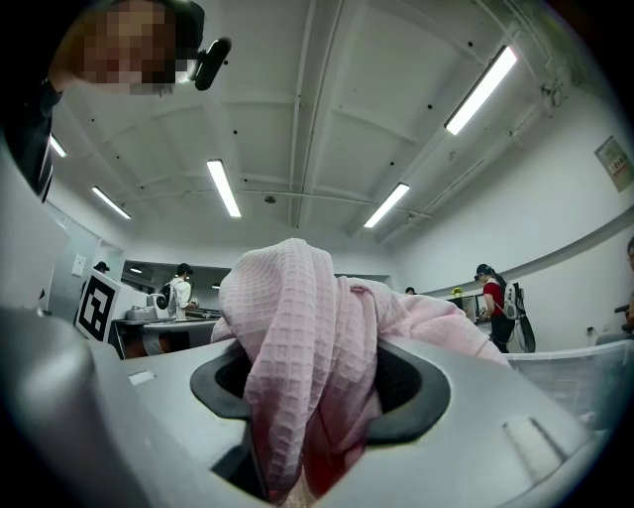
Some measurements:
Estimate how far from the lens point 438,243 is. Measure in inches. 101.2 in.
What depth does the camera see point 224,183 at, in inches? 66.4 in.
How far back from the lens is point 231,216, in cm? 346.4 cm.
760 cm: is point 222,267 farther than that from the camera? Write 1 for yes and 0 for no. 0
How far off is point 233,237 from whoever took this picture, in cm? 332.9 cm.
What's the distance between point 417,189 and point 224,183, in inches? 125.9 in.
